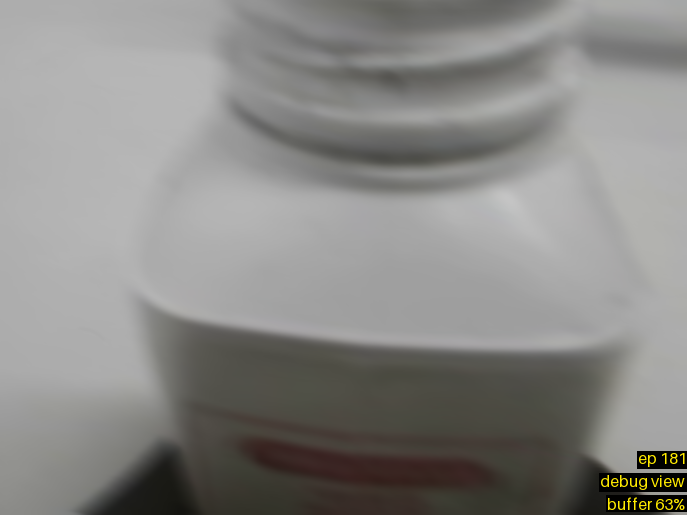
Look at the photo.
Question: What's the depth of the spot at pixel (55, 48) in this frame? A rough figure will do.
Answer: 32 cm

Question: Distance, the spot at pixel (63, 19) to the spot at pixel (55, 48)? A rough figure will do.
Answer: 3 cm

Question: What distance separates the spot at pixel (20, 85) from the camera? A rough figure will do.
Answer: 29 cm

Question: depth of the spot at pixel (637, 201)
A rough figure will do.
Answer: 25 cm

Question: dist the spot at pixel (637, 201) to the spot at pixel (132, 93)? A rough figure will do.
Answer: 23 cm

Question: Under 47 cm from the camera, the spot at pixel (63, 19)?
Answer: yes

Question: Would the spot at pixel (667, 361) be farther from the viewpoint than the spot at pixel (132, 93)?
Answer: no

